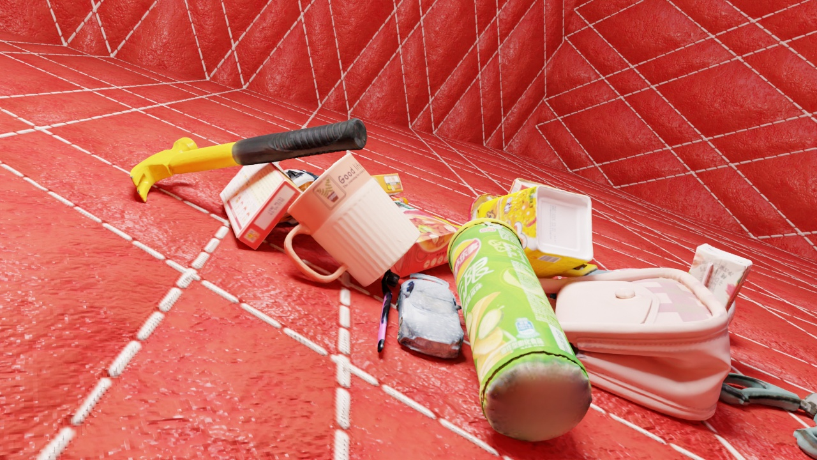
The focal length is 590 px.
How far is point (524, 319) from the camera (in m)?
0.42
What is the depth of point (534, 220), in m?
0.61
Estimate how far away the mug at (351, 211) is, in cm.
56.7
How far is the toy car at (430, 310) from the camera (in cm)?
51.5
